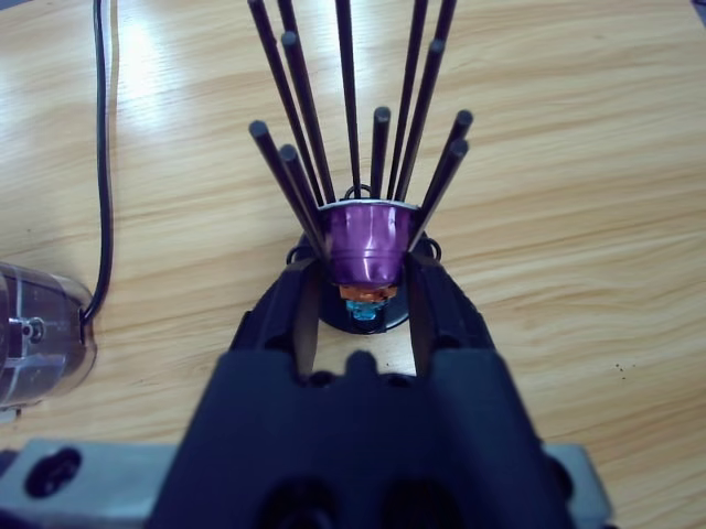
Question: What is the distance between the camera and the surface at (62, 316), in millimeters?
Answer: 225mm

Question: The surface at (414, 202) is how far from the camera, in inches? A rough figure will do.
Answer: 11in

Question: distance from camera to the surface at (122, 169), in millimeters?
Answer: 281mm

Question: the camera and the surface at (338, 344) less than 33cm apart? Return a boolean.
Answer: true

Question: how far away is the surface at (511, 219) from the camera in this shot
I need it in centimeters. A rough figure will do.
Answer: 27cm

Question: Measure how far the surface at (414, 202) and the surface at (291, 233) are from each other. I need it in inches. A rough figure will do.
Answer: 4in

